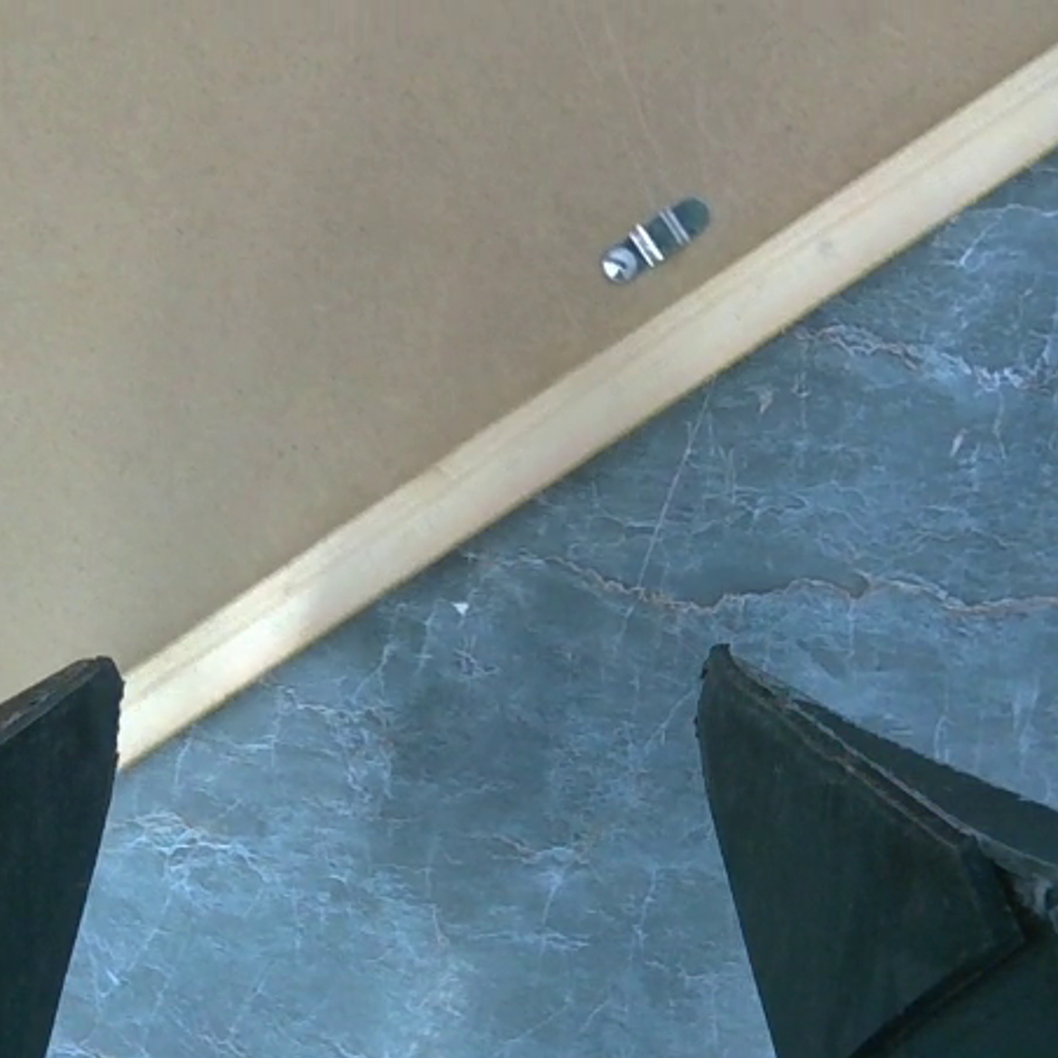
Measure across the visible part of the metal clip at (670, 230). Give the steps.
Physical size ≈ 2.4 cm
Edge pixels: (605, 270), (707, 208)
Apparent size = sqrt((707 - 605)^2 + (270 - 208)^2) = 119 px
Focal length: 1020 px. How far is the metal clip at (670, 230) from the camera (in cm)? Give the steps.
Distance from the camera = focal length * physical size / apparent size = 1020 * 2.4 / 119 = 20.6 cm
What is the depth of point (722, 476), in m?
0.209
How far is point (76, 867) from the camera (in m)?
0.129
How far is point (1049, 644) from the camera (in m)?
0.205
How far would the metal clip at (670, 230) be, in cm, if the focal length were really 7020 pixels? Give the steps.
Distance from the camera = focal length * physical size / apparent size = 7020 * 2.4 / 119 = 141.6 cm
